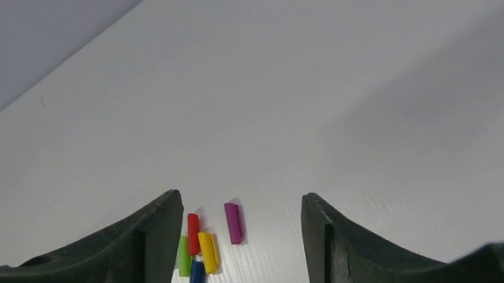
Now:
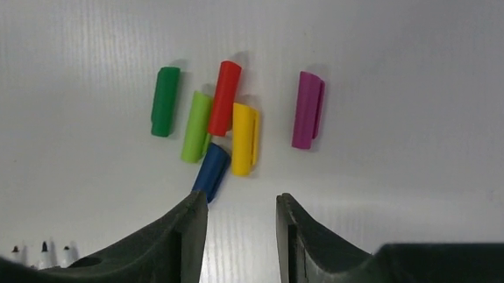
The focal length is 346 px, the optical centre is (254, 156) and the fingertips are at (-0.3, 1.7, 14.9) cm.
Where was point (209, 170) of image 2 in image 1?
[193, 276]
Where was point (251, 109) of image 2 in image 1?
[207, 234]
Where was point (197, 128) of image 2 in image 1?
[183, 255]
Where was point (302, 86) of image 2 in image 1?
[227, 210]
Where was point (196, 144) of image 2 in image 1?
[185, 263]
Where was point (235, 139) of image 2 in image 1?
[203, 253]
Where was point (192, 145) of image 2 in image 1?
[183, 265]
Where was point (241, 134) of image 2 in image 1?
[205, 248]
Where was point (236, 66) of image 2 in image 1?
[194, 215]
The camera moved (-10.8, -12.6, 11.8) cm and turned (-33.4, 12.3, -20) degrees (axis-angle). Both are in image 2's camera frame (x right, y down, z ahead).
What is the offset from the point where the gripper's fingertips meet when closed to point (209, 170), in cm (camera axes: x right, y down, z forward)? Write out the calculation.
Same point in image 1: (193, 276)
Lens distortion: small
With the camera's turn undone = (193, 276) rotated by (33.4, -12.3, 20) degrees = (109, 28)
Shift in y = 28 − 170 = -142 px
Pixels from centre = 28 − 156 = -128 px
Depth = (focal length × move down − pixels from centre × move ahead) ÷ shift = (346 × (-12.6) − (-128) × 11.8) ÷ (-142) = (-4359.6 − (-1510.4)) ÷ (-142) = -2849.2 ÷ (-142) = 20.1 cm
Right of the camera = (x − centre x) × depth ÷ focal length = (209 − 254) × 20.1 ÷ 346 = -2.6 cm
Down from the camera = (y − centre y) × depth ÷ focal length = (170 − 156) × 20.1 ÷ 346 = 0.8 cm
From the fingertips = (right, down, depth) − fingertips = (-2.6, 0.8, 20.1) − (-0.3, 1.7, 14.9) = (-2.3, -0.9, 5.2) cm
If I closed now, would that point be between the fingertips? no
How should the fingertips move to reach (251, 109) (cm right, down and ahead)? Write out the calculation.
Same point in image 1: (207, 234)
Lens distortion: small
With the camera's turn undone = (207, 234) rotated by (33.4, -12.3, 20) degrees = (133, -12)
Shift in y = -12 − 109 = -121 px
Pixels from centre = -12 − 156 = -168 px
Depth = (focal length × move down − pixels from centre × move ahead) ÷ shift = (346 × (-12.6) − (-168) × 11.8) ÷ (-121) = (-4359.6 − (-1982.4)) ÷ (-121) = -2377.2 ÷ (-121) = 19.6 cm
Right of the camera = (x − centre x) × depth ÷ focal length = (251 − 254) × 19.6 ÷ 346 = -0.2 cm
Down from the camera = (y − centre y) × depth ÷ focal length = (109 − 156) × 19.6 ÷ 346 = -2.7 cm
From the fingertips = (right, down, depth) − fingertips = (-0.2, -2.7, 19.6) − (-0.3, 1.7, 14.9) = (0.1, -4.4, 4.7) cm
If I closed now, would that point be between the fingertips? no
